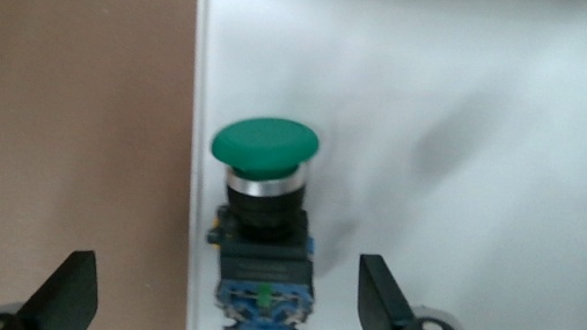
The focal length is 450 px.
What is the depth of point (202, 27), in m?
0.22
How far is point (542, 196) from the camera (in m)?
0.21
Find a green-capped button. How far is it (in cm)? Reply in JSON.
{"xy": [264, 147], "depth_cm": 17.6}
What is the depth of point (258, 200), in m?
0.18
